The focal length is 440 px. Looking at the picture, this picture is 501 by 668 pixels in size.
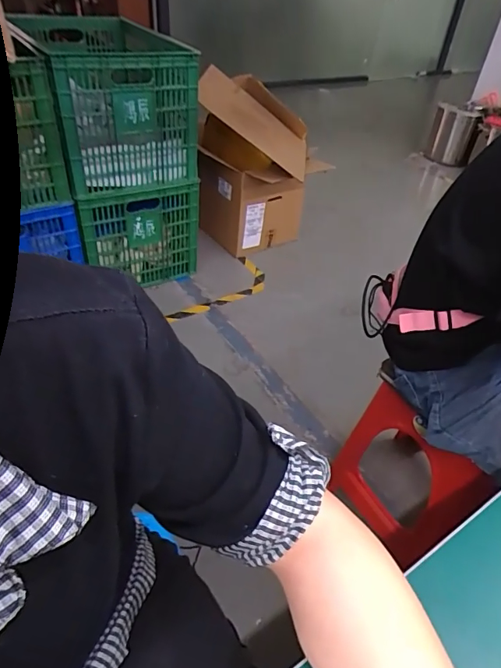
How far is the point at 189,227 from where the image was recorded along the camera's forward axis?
1.754 metres

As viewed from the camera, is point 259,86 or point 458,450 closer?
point 458,450

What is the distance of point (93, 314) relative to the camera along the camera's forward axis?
196 millimetres

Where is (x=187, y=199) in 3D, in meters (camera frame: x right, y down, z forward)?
(-0.236, -0.501, 1.685)

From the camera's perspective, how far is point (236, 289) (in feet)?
6.176

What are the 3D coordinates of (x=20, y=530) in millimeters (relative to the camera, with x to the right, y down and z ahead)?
(-87, 74, 168)

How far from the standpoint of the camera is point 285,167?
1718mm

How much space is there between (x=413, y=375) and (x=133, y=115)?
3.879 ft

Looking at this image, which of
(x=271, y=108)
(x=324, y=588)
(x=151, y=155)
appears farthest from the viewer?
(x=271, y=108)

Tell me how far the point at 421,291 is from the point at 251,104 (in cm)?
137.2

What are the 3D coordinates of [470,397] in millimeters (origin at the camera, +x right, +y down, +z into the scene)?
(344, 99, 686)

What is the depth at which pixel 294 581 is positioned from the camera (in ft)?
0.999

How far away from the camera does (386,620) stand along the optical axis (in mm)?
262

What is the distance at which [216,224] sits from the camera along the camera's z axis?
2.029 m

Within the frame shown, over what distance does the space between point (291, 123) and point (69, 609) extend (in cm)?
191.2

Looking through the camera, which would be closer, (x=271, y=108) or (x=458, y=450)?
(x=458, y=450)

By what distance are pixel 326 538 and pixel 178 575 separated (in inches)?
10.41

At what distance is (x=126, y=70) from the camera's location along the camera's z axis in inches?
52.30

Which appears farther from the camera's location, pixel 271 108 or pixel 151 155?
pixel 271 108

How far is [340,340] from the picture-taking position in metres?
1.580

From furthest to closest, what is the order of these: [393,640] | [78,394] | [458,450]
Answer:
[458,450]
[393,640]
[78,394]

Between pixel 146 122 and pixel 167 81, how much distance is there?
0.137 m

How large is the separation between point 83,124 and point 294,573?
1507 mm
